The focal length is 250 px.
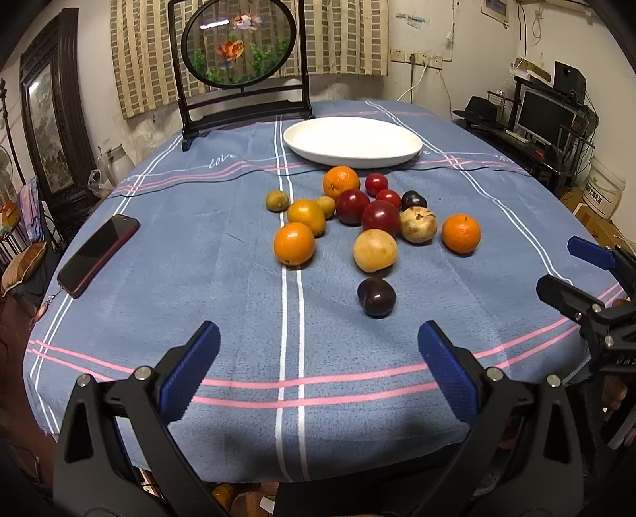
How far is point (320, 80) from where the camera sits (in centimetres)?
105.4

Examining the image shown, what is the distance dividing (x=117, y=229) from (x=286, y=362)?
329mm

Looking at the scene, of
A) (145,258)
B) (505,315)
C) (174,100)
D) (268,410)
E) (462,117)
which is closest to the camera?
(268,410)

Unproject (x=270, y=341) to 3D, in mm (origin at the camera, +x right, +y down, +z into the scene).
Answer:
(-34, 63, 164)

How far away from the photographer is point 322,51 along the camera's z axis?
0.880 meters

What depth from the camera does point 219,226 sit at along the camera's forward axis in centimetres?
27.3

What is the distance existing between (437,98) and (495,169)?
3.739 ft

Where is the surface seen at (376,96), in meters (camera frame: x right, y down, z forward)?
(0.325, -0.865, 1.127)

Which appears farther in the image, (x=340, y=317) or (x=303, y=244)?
(x=303, y=244)

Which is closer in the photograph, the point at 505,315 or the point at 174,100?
the point at 505,315

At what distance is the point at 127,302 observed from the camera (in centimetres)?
19.4

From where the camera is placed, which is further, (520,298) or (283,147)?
(283,147)

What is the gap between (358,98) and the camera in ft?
3.734

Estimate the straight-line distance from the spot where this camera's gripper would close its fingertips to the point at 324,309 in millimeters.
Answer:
52

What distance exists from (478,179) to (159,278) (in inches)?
19.12

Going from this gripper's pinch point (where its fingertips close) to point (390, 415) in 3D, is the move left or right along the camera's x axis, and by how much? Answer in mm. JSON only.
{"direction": "right", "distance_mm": 44}

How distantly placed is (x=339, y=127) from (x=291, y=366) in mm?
495

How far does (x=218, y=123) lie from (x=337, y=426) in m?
0.696

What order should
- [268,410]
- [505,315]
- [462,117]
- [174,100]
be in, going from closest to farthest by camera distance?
[268,410], [505,315], [174,100], [462,117]

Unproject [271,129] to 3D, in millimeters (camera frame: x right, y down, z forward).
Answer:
(-118, -309, 553)

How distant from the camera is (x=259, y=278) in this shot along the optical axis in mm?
211

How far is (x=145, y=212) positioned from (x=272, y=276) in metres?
0.269

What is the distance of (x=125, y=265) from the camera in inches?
9.26

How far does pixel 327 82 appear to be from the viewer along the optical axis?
106.4 centimetres

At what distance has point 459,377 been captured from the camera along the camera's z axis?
6.6cm

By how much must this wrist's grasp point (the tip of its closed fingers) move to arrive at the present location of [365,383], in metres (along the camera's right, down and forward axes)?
(0.029, 0.046, 0.001)

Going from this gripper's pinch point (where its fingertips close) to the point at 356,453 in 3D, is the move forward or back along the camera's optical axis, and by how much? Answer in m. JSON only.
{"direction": "back", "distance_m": 0.025}
